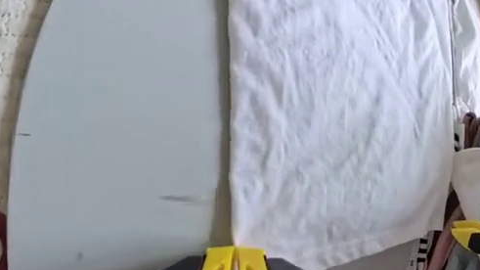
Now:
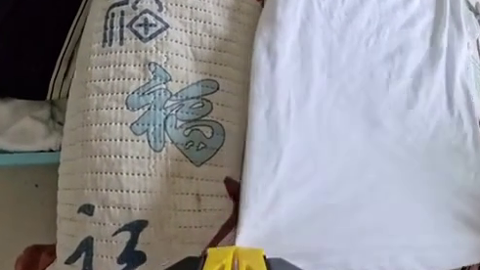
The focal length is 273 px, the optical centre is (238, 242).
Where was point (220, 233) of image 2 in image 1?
out of view
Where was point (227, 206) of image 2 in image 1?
out of view
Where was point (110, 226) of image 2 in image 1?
out of view
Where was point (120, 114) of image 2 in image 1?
out of view
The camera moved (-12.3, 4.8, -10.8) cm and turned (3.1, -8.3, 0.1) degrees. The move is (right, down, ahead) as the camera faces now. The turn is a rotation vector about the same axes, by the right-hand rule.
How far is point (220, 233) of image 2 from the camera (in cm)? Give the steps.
In image 1: out of view, so can't triangulate
Depth ~ 25.3 cm
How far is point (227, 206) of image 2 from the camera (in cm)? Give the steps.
In image 1: out of view, so can't triangulate
Depth ~ 25.5 cm
